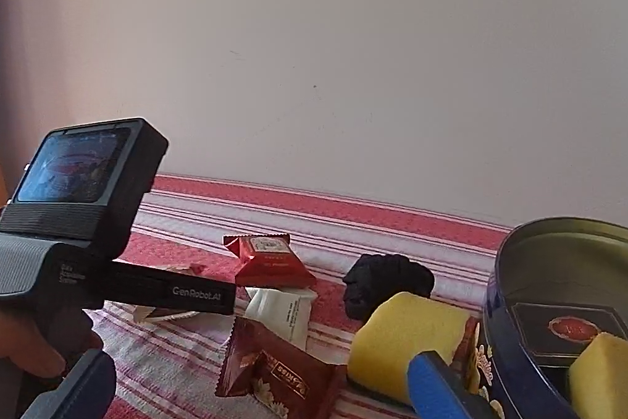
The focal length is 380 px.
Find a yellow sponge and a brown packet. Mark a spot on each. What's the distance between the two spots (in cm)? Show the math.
Yellow sponge: at (410, 340), depth ≈ 17.9 cm
Brown packet: at (287, 377), depth ≈ 18.5 cm
Gap in the image plane ≈ 6.5 cm
Depth gap = 18.5 − 17.9 = 0.6 cm
Distance = √(gap in the image plane² + depth gap²) = √(6.5² + 0.6²) = 6.5 cm
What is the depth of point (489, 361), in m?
0.151
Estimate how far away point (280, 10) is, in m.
0.410
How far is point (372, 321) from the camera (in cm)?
19.3
